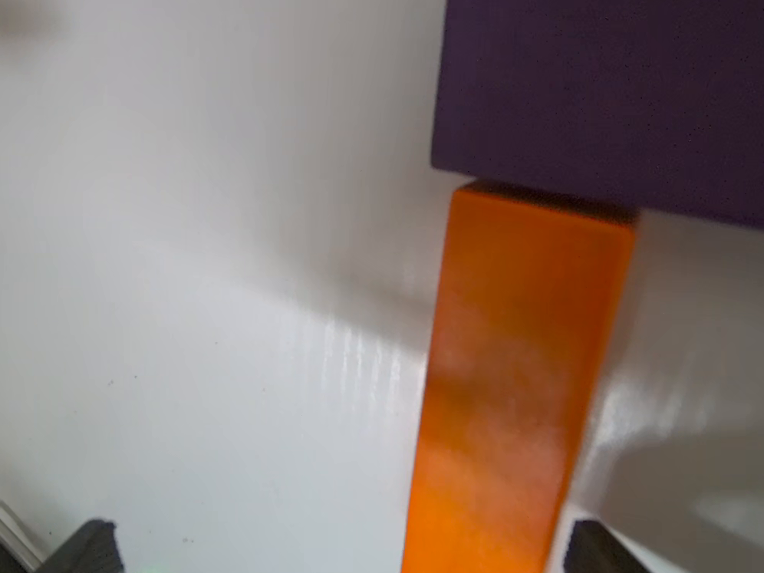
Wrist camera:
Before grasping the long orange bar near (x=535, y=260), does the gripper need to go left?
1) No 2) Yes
1
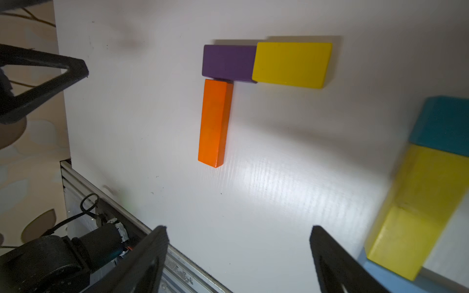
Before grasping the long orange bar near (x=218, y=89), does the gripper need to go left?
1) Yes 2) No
1
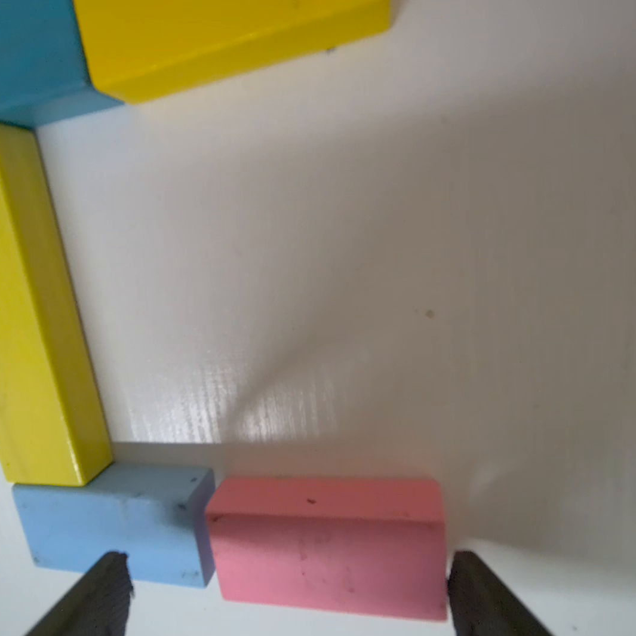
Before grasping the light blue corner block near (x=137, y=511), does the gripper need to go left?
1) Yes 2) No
1
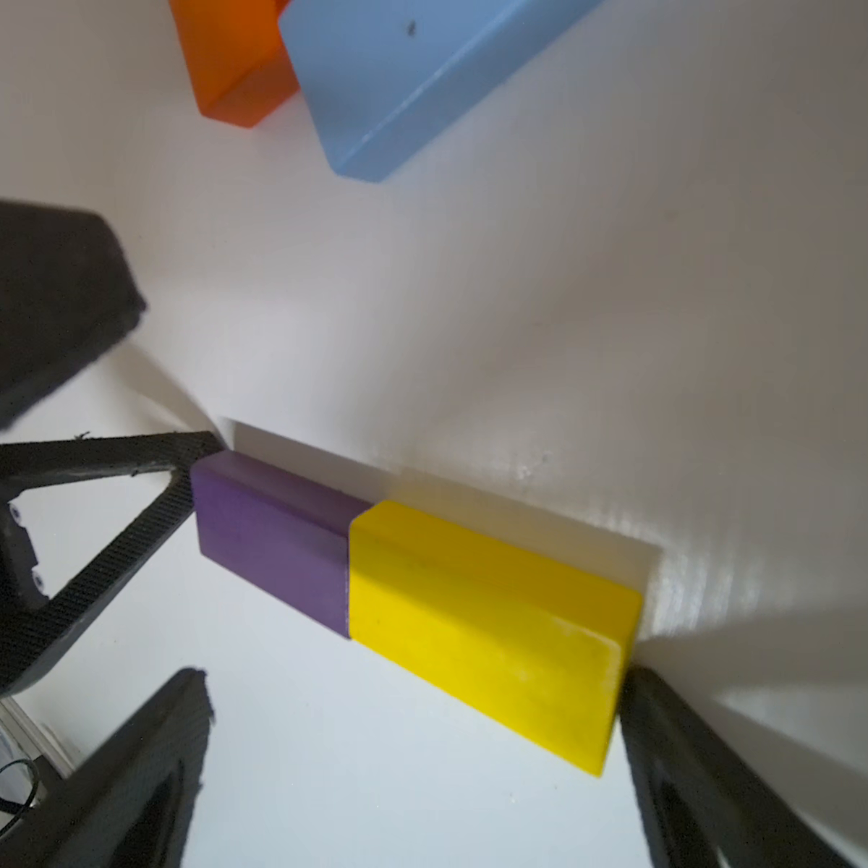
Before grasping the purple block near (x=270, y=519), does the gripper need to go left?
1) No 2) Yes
2
